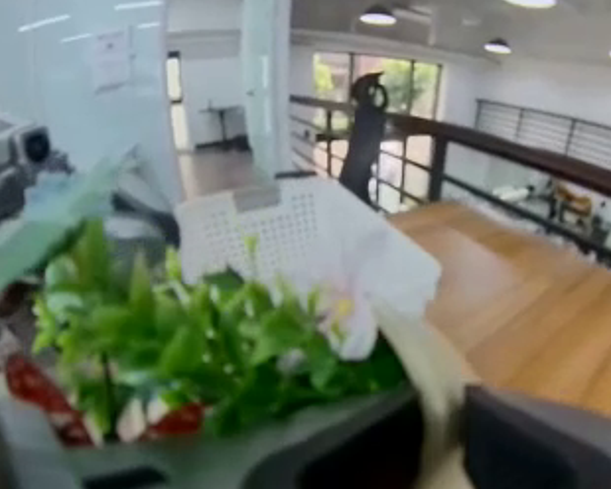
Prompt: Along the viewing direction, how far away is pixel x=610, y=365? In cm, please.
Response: 28.2 centimetres

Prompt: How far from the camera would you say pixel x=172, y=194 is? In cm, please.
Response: 285.0 centimetres

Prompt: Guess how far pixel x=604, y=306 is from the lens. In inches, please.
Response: 15.0 inches

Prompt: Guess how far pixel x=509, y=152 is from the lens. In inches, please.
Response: 31.3 inches

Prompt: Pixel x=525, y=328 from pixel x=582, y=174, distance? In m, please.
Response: 0.532 metres

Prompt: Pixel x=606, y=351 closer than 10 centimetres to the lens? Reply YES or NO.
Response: NO

